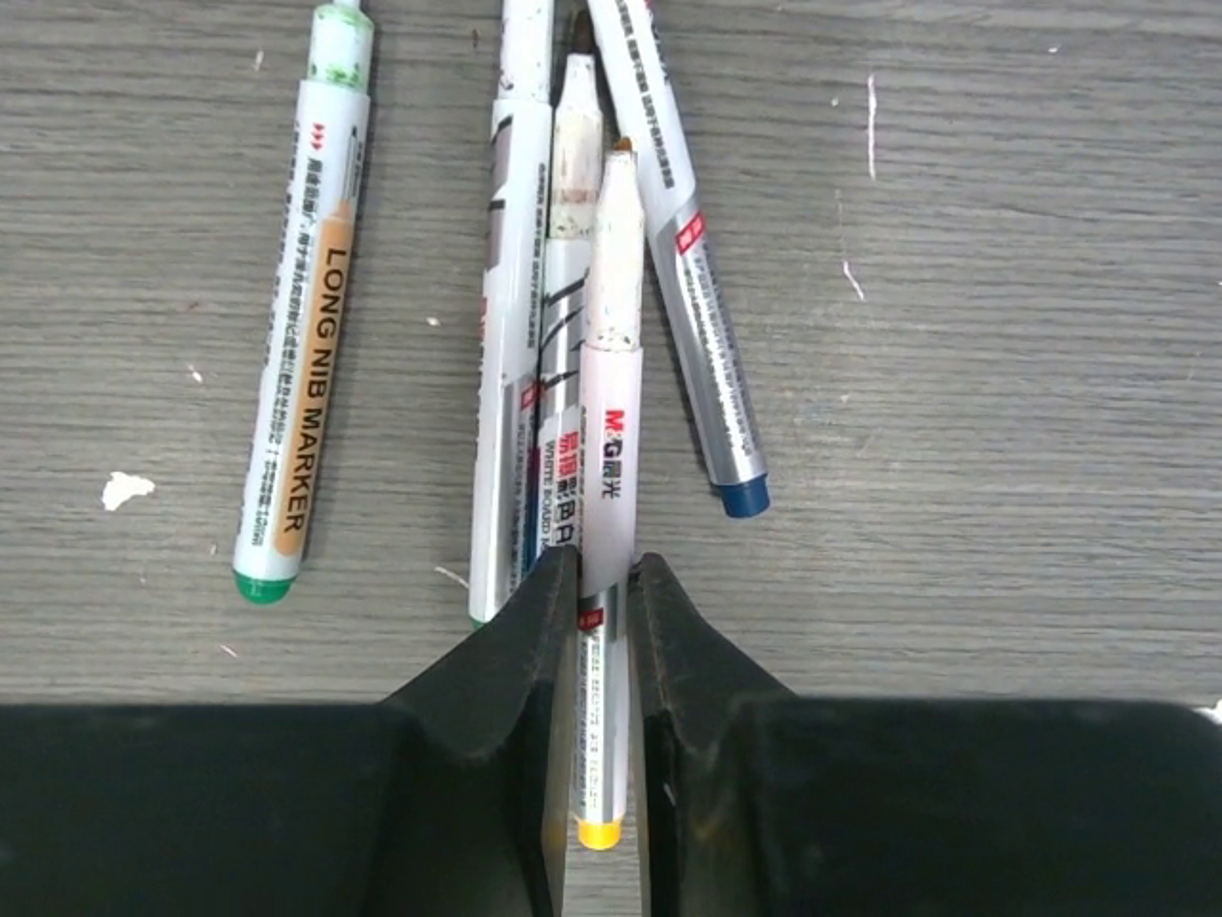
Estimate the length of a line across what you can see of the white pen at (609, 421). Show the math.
True span ≈ 13.0 cm
Opposite edges: (602, 849), (615, 150)
Apparent span = √((615 − 602)² + (849 − 150)²) = 699 px
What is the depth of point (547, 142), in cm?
13.6
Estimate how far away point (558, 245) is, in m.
0.138
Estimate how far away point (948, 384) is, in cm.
15.8
